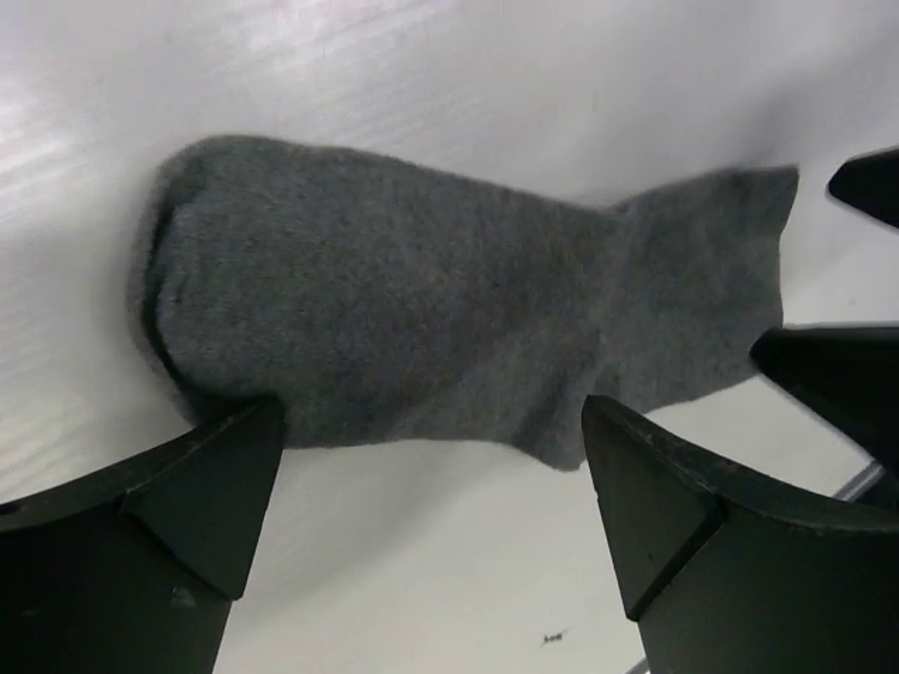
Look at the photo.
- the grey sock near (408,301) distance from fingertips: 30mm
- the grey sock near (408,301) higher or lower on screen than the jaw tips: higher
